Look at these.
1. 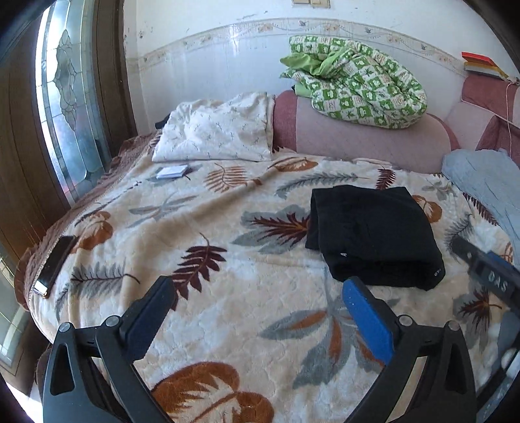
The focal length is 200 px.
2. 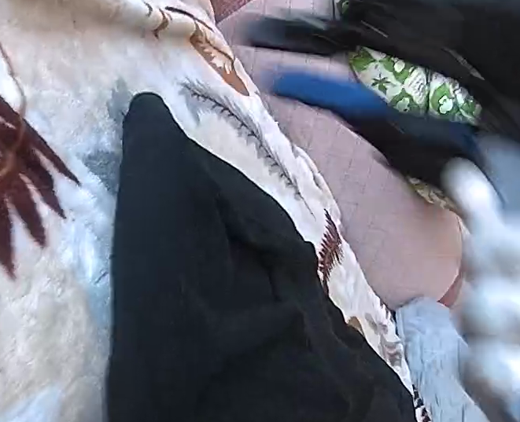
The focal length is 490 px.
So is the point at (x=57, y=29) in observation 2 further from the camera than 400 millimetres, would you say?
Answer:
no
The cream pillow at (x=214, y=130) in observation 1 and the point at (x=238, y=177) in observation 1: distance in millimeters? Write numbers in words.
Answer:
one hundred ninety-four millimetres
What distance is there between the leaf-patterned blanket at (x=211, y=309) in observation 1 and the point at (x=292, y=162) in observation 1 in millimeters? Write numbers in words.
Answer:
four hundred forty-five millimetres
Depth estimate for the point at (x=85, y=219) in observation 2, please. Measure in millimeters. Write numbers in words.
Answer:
two hundred four millimetres
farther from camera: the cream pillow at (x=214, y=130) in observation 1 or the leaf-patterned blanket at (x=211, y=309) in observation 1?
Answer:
the cream pillow
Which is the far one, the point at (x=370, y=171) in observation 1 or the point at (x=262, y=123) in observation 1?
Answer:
the point at (x=262, y=123) in observation 1
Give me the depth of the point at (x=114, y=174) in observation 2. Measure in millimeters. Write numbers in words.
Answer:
two hundred forty-two millimetres
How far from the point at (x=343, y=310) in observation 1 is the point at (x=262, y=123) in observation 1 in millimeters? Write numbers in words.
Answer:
five hundred sixty-six millimetres
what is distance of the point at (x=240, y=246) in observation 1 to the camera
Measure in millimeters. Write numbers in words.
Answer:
two hundred eighty-eight millimetres
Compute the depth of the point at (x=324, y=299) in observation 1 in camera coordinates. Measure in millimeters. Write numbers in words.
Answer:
two hundred ten millimetres
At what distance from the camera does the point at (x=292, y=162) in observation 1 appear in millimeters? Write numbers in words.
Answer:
five hundred thirty-seven millimetres
